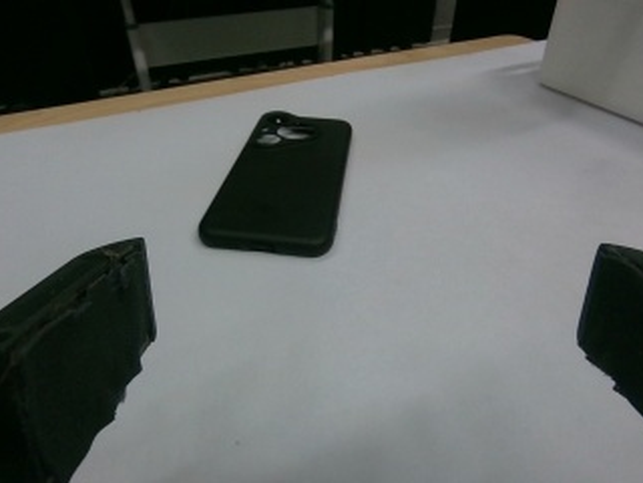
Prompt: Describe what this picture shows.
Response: A black phone case with camera cutouts lies on a white surface, with dark gripper fingers at the left and right edges and part of a pale boxy object at the upper right.

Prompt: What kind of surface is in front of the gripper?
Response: A white tabletop with a wood-coloured edge

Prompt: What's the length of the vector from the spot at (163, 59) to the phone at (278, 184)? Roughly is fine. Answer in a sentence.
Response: The distance of the spot at (163, 59) from the phone at (278, 184) is about 1.58 metres.

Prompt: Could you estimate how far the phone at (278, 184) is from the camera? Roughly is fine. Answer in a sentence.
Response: The range from the camera to the phone at (278, 184) is 0.28 metres.

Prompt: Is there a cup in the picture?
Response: No, there is no cup in view.

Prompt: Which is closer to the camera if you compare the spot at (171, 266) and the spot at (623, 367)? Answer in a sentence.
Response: Comparing the spot at (171, 266) with the spot at (623, 367), the nearer to the camera is the spot at (623, 367).

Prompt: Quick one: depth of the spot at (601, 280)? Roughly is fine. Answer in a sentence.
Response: The spot at (601, 280) sits 0.08 metres from the camera.

